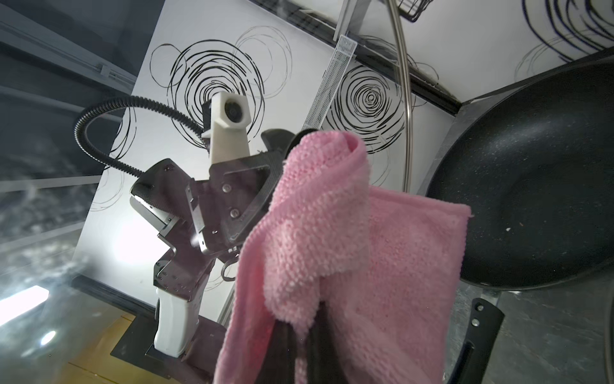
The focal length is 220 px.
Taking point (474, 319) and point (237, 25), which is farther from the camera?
point (237, 25)

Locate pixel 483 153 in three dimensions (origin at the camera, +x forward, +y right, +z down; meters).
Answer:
(0.415, 0.354, -0.068)

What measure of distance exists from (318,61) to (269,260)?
0.724m

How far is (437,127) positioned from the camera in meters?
0.699

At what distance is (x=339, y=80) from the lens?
635mm

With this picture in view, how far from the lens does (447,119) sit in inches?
27.39

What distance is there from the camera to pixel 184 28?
0.665 meters

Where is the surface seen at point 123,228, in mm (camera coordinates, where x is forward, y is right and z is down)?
(723, -600, 118)

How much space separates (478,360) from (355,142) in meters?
0.316

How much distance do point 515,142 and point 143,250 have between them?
1.014 m

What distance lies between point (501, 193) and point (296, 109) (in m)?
0.541

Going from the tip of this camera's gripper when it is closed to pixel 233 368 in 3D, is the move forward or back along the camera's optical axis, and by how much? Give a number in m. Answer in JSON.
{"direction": "back", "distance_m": 0.023}

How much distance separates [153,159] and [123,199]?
0.537 ft

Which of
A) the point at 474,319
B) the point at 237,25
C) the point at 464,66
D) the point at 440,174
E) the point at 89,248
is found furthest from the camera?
the point at 89,248

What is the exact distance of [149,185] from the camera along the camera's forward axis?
0.772ft

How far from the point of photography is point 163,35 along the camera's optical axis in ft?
2.189

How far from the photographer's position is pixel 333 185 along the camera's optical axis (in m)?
0.069

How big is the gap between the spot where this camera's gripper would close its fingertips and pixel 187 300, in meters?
0.278

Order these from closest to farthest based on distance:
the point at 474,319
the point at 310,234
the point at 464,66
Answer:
the point at 310,234
the point at 474,319
the point at 464,66

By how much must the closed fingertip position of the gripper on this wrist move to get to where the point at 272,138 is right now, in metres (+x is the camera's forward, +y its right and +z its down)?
(0.064, -0.022, -0.087)

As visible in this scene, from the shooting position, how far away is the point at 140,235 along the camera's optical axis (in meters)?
0.724

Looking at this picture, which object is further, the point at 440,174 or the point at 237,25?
the point at 237,25

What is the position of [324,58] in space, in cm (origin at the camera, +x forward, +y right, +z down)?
(66.9, 7.3, -38.7)

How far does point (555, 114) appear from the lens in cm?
32.8

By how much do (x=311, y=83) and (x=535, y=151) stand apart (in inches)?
21.42

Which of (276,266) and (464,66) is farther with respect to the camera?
(464,66)

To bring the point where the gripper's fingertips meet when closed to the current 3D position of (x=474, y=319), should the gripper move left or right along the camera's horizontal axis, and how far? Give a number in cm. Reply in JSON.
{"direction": "right", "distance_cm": 21.5}
